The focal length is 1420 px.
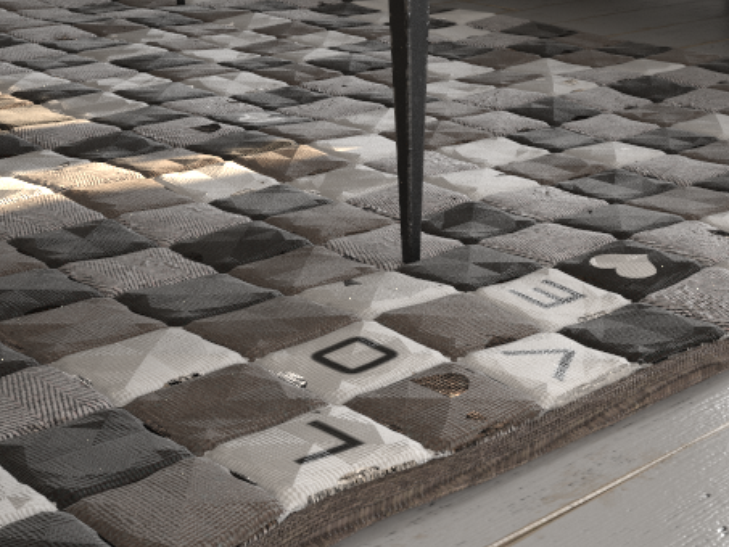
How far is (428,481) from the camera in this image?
2.96ft

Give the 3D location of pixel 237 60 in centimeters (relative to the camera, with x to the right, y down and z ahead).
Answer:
(-19, -33, 222)

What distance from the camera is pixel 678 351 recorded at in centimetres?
108

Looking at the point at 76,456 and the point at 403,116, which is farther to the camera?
the point at 403,116

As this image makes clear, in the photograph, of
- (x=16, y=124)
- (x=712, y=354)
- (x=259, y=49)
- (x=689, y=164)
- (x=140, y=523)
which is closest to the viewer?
(x=140, y=523)

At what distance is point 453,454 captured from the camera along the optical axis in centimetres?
93

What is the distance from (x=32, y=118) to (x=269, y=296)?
749mm

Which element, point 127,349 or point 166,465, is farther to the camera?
point 127,349

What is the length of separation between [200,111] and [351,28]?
0.68 meters

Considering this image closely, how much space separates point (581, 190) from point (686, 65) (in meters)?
0.74

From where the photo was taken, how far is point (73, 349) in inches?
43.5

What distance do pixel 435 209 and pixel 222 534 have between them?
2.21 ft

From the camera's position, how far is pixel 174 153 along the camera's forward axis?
1669 mm

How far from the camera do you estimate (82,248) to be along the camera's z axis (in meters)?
1.34

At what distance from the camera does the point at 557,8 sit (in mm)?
2800

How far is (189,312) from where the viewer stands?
3.86 feet

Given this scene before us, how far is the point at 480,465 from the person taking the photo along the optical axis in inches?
36.4

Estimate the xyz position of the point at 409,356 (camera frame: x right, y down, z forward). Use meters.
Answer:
(0.03, 0.06, 1.06)

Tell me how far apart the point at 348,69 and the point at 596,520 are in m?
1.33

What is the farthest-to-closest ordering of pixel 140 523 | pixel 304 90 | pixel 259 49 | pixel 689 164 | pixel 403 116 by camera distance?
pixel 259 49, pixel 304 90, pixel 689 164, pixel 403 116, pixel 140 523

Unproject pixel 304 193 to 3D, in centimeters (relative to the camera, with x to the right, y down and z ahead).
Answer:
(-6, -8, 152)

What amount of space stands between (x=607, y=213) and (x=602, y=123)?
439mm

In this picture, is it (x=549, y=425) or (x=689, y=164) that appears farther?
(x=689, y=164)
